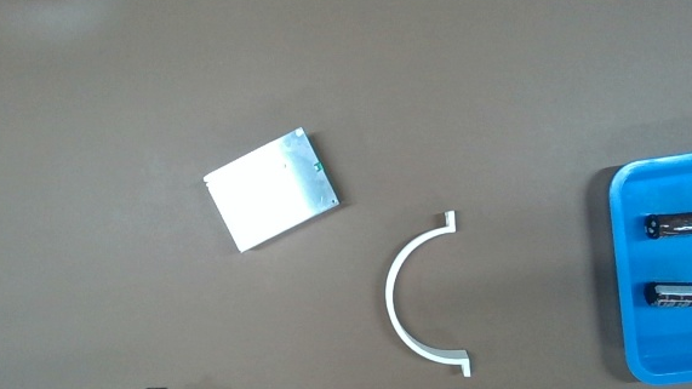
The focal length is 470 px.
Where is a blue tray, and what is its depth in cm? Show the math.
Pixel: (670, 343)
Edges: (665, 158), (665, 383)
Apparent span = 383 - 158 = 225 px
Physical span ~ 26.0 cm
Depth = focal length * physical span / apparent span = 470 * 26.0 / 225 = 54.3 cm
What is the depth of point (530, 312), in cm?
57.6
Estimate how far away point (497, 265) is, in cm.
57.4
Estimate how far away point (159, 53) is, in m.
0.579
